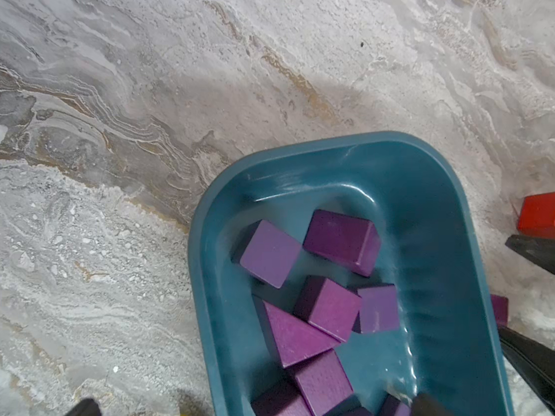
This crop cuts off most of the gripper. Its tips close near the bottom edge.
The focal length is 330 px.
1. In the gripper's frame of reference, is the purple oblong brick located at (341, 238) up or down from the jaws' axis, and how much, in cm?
down 2.5cm
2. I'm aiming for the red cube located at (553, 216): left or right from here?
right
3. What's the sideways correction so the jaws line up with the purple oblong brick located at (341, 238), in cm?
right 5.8cm
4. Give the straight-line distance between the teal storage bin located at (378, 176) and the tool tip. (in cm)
18.0cm
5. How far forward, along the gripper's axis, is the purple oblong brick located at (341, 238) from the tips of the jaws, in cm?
13.6cm
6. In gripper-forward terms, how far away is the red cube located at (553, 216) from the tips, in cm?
16.9cm
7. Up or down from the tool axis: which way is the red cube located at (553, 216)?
down
